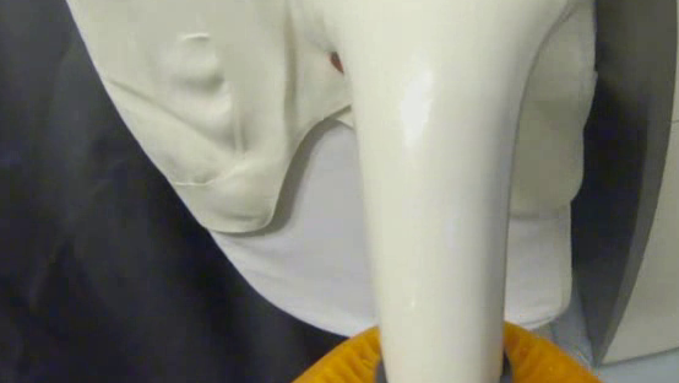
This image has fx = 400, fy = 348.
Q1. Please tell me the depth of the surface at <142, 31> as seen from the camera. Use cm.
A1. approx. 24.8 centimetres

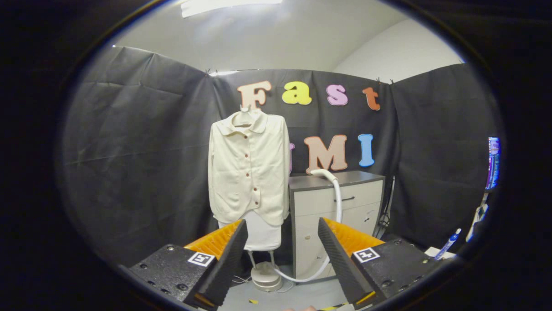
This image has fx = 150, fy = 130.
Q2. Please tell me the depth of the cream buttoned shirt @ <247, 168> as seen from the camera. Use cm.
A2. approx. 69.8 centimetres

